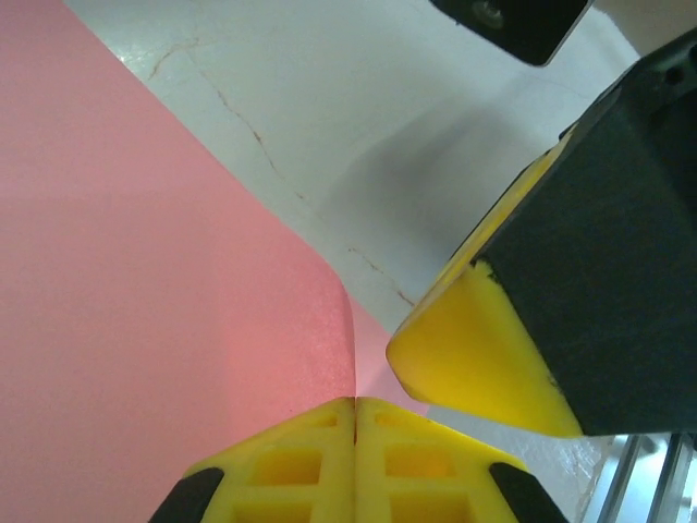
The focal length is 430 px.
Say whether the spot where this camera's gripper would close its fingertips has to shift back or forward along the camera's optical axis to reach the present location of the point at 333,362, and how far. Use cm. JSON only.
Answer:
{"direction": "forward", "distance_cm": 4.0}

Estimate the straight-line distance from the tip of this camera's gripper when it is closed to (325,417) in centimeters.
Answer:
1.4

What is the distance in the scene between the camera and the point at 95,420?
9.9cm

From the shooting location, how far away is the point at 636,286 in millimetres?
69

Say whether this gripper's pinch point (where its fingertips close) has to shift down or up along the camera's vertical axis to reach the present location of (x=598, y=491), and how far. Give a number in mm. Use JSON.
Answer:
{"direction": "down", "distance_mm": 65}

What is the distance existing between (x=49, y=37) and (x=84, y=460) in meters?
0.108

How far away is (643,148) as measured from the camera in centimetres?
6.7

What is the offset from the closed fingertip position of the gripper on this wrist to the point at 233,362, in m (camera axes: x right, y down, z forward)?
(-0.033, -0.007, 0.025)

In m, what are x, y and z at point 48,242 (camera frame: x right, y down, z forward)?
(-0.072, -0.004, 0.102)

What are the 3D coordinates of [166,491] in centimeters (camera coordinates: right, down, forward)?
(-4.5, 5.6, 10.3)

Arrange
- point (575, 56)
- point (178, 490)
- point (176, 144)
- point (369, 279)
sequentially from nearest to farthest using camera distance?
point (178, 490), point (176, 144), point (369, 279), point (575, 56)

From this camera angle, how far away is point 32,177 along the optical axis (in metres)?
0.103

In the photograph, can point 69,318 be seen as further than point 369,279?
No

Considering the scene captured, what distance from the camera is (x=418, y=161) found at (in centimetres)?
17.2

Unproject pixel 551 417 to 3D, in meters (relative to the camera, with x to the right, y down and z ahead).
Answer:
(0.036, 0.028, 0.076)

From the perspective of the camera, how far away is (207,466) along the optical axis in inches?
2.56

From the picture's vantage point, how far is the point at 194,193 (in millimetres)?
123

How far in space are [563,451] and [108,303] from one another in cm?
18.0

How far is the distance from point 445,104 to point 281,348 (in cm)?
13.0

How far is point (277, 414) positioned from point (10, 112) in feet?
0.338

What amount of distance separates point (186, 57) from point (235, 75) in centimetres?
1.5

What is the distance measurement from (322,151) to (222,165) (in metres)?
0.036

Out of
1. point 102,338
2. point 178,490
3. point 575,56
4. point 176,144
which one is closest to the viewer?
point 178,490

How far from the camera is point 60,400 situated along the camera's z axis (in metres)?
0.097

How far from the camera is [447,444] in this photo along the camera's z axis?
7.1 cm

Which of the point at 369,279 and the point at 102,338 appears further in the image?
the point at 369,279

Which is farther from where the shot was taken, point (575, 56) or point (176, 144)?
point (575, 56)
